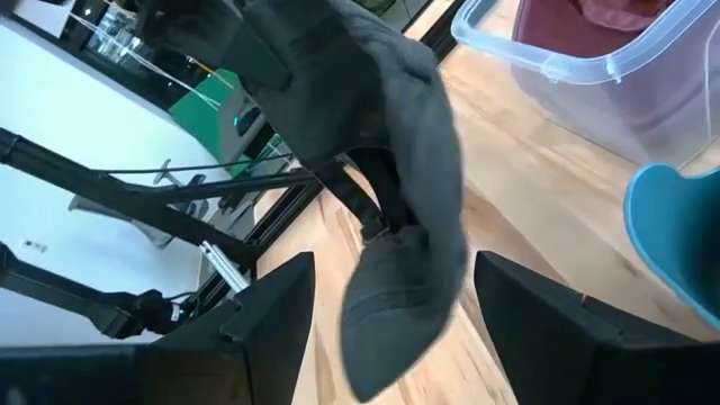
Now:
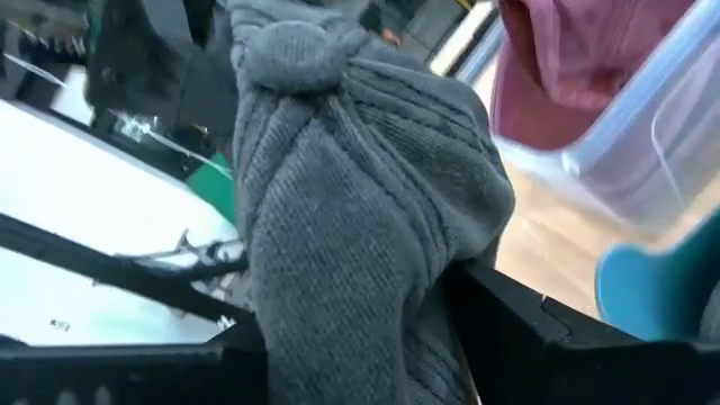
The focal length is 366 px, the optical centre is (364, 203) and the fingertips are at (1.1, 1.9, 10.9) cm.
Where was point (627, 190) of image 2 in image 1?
[657, 117]
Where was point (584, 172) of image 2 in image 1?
[625, 82]
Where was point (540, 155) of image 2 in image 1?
[576, 61]
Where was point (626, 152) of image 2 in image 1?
[672, 67]
